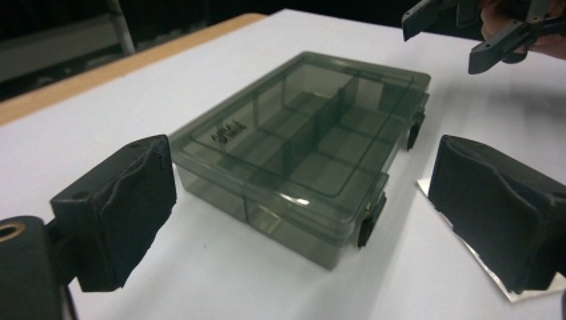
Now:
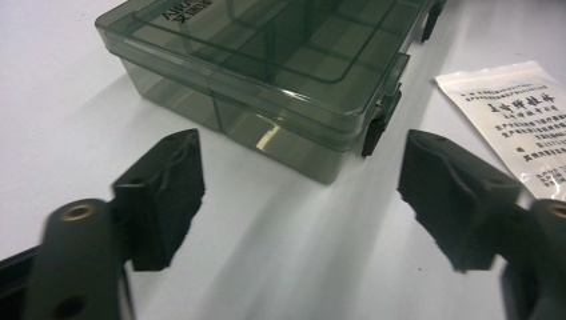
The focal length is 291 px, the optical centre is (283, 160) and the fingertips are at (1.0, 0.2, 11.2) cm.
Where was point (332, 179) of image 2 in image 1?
[334, 266]
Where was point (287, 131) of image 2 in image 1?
[296, 227]
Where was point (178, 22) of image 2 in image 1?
[222, 142]
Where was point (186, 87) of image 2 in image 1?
[217, 186]
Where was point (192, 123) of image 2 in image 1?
[224, 213]
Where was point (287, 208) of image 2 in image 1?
[297, 289]
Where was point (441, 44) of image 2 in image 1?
[423, 151]
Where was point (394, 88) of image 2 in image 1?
[378, 197]
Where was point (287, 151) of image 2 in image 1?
[298, 242]
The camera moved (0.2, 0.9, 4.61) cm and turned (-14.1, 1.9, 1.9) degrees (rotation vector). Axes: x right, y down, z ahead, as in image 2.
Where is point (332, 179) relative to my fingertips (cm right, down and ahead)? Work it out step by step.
In image 1: (334, 266)
Lens distortion: small
Without the rotation = (334, 266) rotated by (14.1, -1.9, -1.9) degrees = (324, 188)
Parallax in y = 188 - 179 = 9 px, too small to triangulate
Estimated depth ~ 13.6 cm
Right of the camera = (x - centre x) * depth / focal length = (332 - 283) * 13.6 / 291 = 2.3 cm
Down from the camera = (y - centre y) * depth / focal length = (179 - 160) * 13.6 / 291 = 0.9 cm
Offset = (right, down, depth) - fingertips = (2.3, 0.9, 13.6) - (1.0, 0.2, 11.2) = (1.3, 0.7, 2.4) cm
Would the fingertips close on that exact spot? no
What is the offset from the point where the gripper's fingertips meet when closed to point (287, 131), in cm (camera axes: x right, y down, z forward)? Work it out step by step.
In image 1: (296, 227)
Lens distortion: small
Without the rotation = (296, 227) rotated by (14.1, -1.9, -1.9) degrees = (287, 154)
Parallax in y = 154 - 131 = 23 px
Pixels from centre = 154 - 160 = -6 px
Depth = (focal length * move down - pixels from centre * move ahead) / parallax = (291 * 0.9 - (-6) * 4.61) / 23 = (261.9 - (-27.66)) / 23 = 289.56 / 23 = 12.6 cm
Right of the camera = (x - centre x) * depth / focal length = (287 - 283) * 12.6 / 291 = 0.2 cm
Down from the camera = (y - centre y) * depth / focal length = (131 - 160) * 12.6 / 291 = -1.3 cm
Offset = (right, down, depth) - fingertips = (0.2, -1.3, 12.6) - (1.0, 0.2, 11.2) = (-0.8, -1.5, 1.4) cm
Would the fingertips close on that exact spot? no
